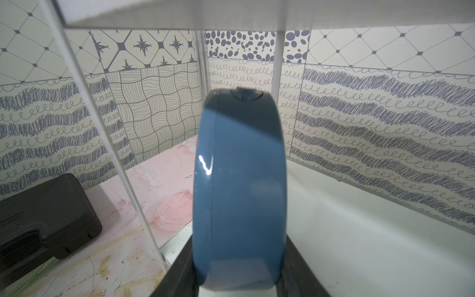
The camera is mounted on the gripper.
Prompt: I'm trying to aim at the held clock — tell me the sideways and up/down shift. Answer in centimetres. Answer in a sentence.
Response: The horizontal and vertical correction to target the held clock is 0.2 cm to the right and 4.7 cm up.

